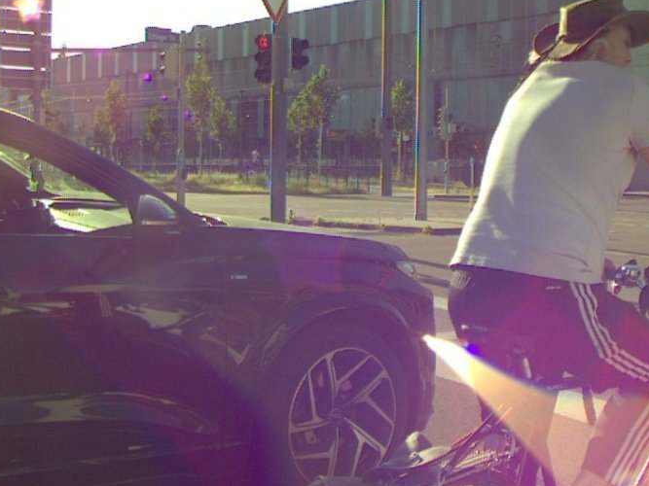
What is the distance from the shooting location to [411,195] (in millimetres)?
2379

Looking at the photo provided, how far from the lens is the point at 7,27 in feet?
103

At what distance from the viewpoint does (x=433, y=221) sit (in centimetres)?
239

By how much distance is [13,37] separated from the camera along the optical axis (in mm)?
31480

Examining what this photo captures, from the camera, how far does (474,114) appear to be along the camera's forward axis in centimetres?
241

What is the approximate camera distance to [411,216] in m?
2.44

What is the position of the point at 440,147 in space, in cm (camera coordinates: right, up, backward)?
(29, 24, -246)

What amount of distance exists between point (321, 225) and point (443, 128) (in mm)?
1889

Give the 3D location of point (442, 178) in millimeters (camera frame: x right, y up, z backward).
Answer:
(285, 159, -2418)

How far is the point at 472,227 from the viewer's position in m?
2.33

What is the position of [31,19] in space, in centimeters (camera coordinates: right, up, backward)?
(-1006, 730, -3141)

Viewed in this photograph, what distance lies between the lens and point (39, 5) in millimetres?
31823

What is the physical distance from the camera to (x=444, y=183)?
2402 millimetres
